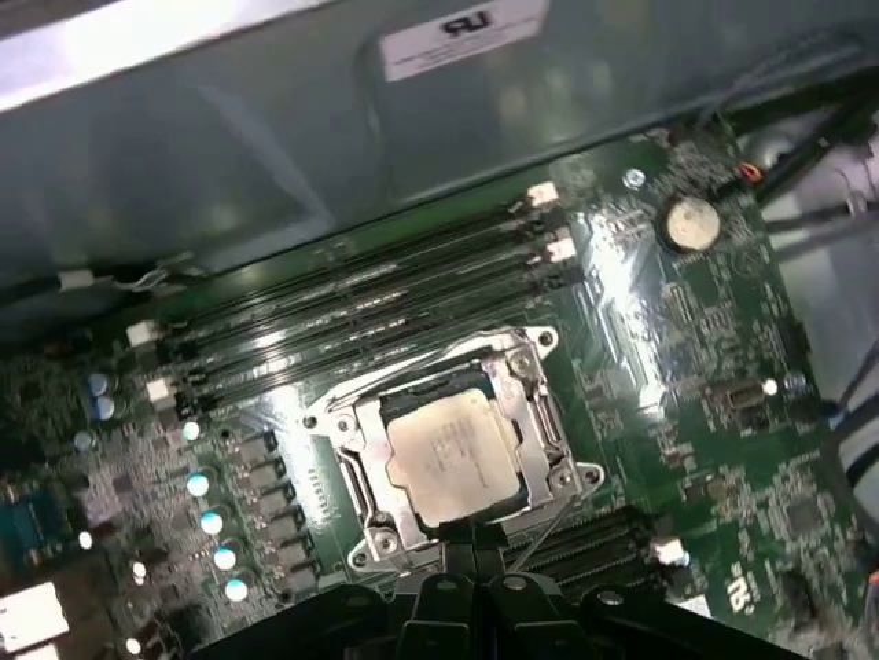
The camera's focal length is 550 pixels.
<question>For a 8 cm opening, is the silvery-white cpu located at <442, 451> narrow enough? (Y/N)</question>
<answer>Y</answer>
<question>If I drew a straight line from the silvery-white cpu located at <442, 451> to the green motherboard located at <687, 373>, how long would it be, in centimeters?</question>
<answer>approx. 10.1 cm</answer>
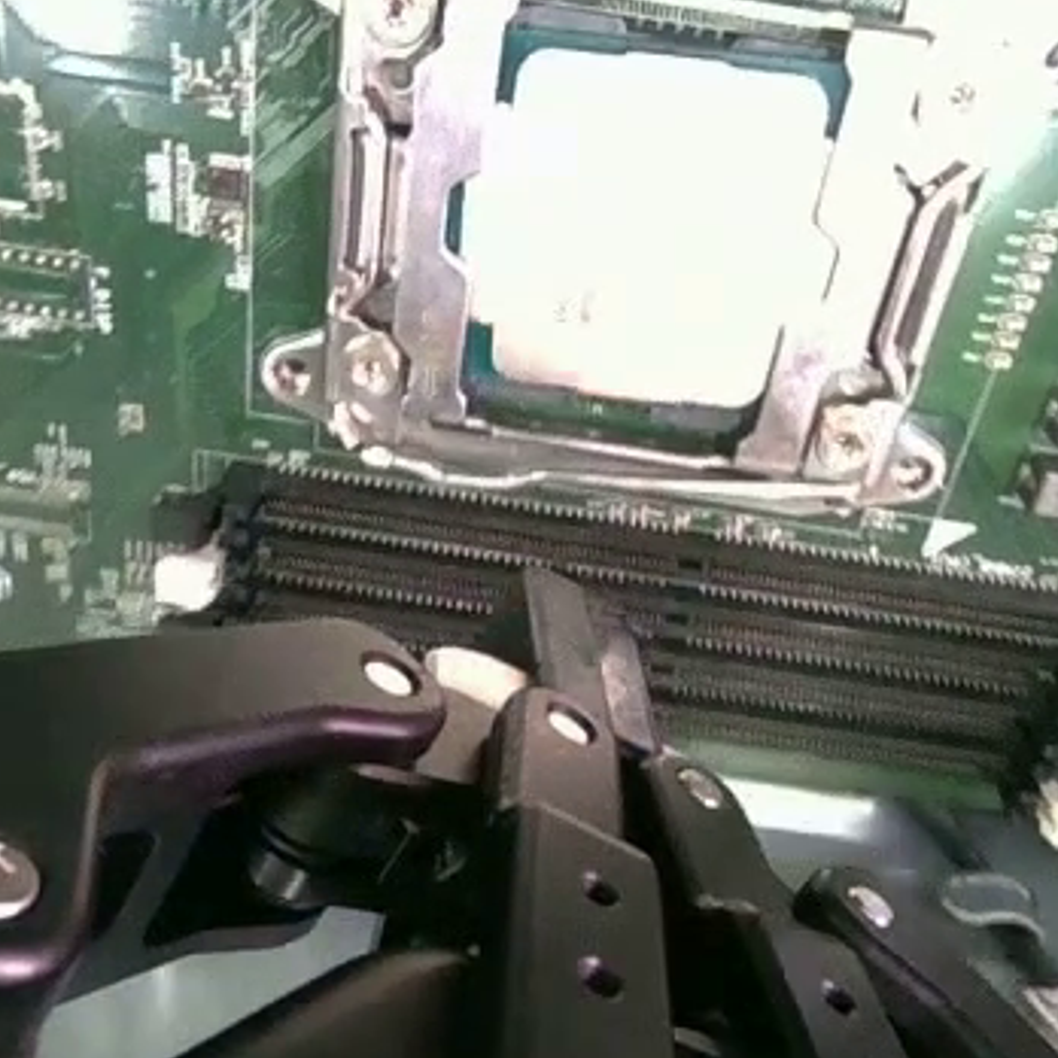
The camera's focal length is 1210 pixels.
<question>For a 10 cm opening, is the cpu located at <649, 226> narrow enough? (Y/N)</question>
<answer>Y</answer>
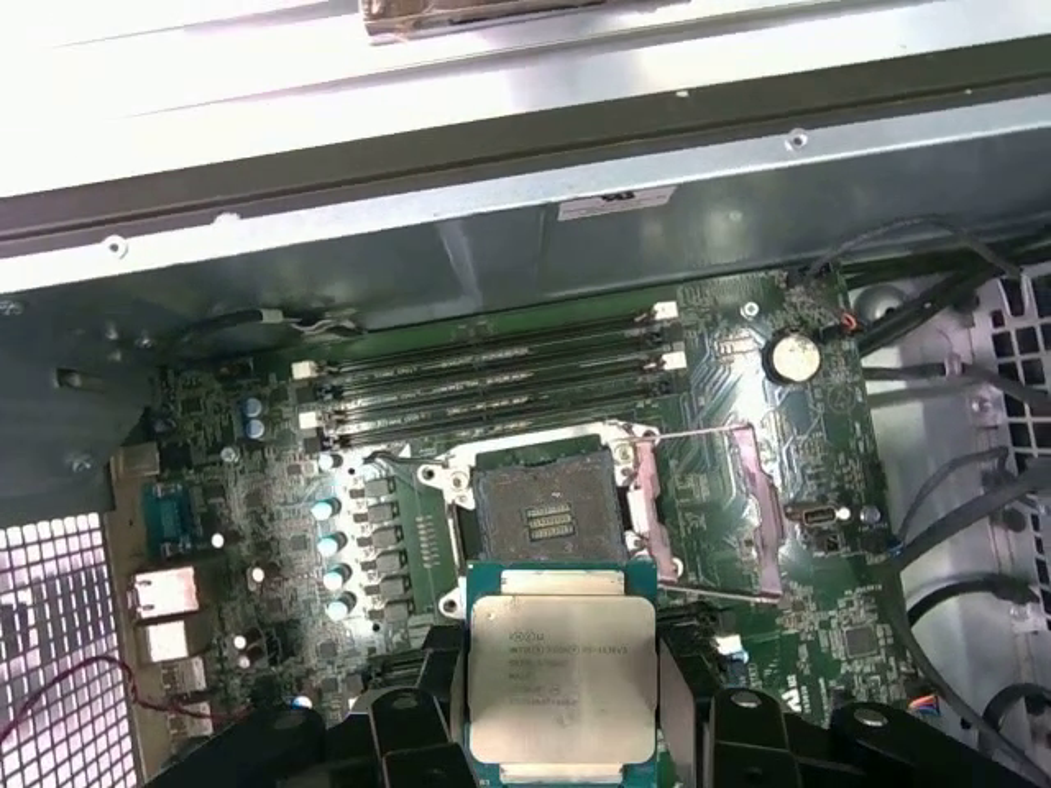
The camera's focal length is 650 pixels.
<question>For a 1.2 cm opening, is the round coin battery located at <792, 355> narrow enough? (Y/N)</question>
<answer>N</answer>
